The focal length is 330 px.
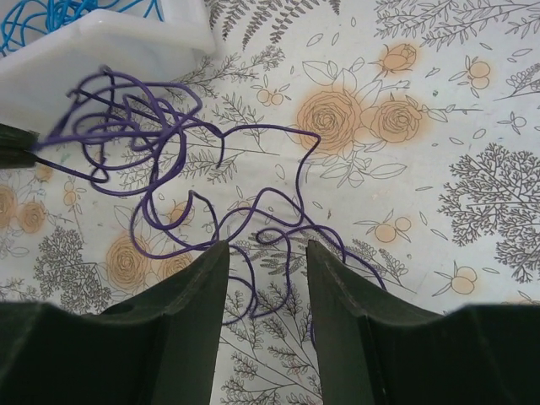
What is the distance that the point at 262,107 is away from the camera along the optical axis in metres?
0.223

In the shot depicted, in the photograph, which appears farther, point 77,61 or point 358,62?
point 358,62

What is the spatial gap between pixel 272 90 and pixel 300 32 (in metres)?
0.043

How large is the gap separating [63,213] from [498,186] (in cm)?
30.2

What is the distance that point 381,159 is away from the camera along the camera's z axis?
0.642 feet

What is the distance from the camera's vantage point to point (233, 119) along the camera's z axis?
22.8cm

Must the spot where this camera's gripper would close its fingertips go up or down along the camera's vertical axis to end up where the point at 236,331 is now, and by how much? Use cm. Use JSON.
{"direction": "down", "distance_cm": 6.0}

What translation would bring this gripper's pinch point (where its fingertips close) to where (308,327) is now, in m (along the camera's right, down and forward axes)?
(0.024, 0.053, 0.047)

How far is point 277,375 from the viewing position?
0.652ft

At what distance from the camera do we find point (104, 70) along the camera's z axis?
200mm

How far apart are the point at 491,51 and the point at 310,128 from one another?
4.32 inches

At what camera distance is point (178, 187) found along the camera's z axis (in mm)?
235

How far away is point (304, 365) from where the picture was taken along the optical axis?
0.195 meters

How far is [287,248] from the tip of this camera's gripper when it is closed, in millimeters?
59

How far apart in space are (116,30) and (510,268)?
0.243 m

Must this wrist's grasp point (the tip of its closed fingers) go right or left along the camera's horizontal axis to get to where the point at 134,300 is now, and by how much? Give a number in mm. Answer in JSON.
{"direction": "left", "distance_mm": 32}

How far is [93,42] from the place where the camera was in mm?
176

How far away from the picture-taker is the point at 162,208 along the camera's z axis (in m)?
0.237

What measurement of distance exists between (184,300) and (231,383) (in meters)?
0.154

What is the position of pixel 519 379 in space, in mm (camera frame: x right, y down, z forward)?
(22, 15, 29)

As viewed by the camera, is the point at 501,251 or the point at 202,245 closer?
the point at 501,251

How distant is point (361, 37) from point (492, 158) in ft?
0.350

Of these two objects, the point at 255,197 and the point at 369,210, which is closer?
the point at 369,210

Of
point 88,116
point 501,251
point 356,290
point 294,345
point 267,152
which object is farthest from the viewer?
point 88,116

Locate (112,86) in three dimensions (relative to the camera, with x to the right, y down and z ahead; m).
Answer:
(-0.102, -0.077, 0.212)

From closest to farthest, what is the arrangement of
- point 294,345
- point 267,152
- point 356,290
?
point 356,290, point 294,345, point 267,152

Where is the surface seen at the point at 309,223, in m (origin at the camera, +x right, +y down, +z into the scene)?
(0.024, 0.010, 0.204)
